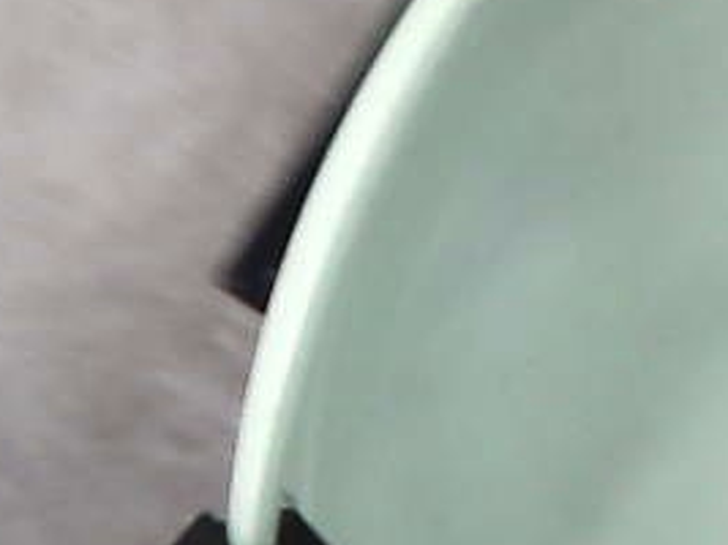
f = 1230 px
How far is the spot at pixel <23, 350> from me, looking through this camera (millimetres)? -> The camera is 429 mm from the spot at pixel <23, 350>.
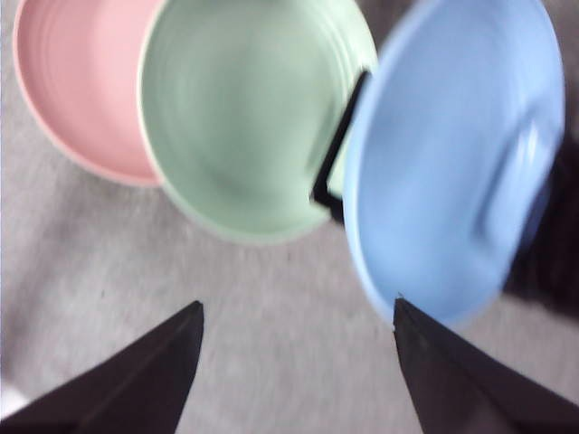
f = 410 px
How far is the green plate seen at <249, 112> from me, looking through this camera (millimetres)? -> The camera is 310 mm from the green plate seen at <249, 112>.
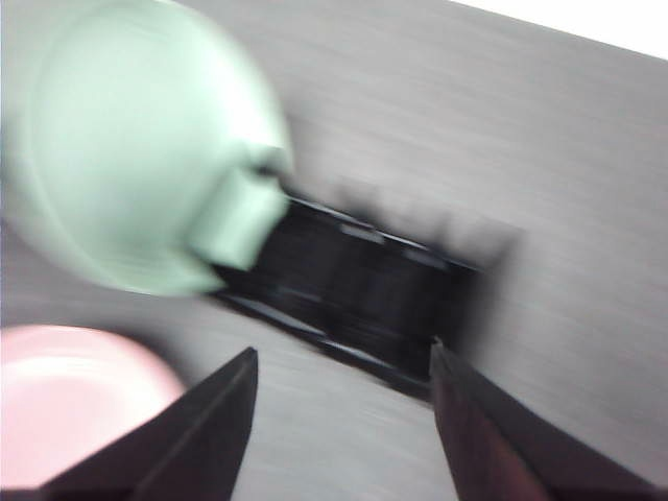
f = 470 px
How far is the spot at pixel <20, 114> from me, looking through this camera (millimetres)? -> The camera is 268 mm from the spot at pixel <20, 114>.
